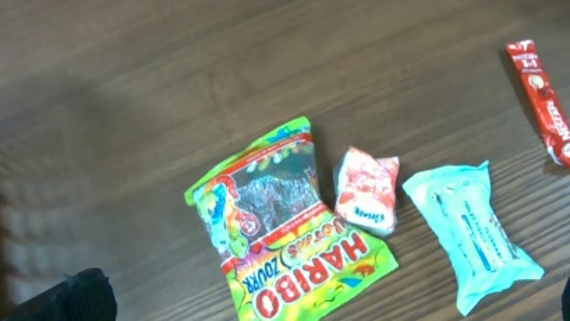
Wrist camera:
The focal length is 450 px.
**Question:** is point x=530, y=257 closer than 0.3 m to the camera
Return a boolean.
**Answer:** False

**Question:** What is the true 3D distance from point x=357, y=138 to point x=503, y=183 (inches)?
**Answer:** 5.9 in.

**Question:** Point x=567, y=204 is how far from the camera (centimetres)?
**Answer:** 40.2 cm.

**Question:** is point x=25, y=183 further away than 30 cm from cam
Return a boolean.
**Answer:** True

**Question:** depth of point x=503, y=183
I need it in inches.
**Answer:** 16.5 in.

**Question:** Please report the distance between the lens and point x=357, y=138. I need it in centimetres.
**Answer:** 45.8 cm.

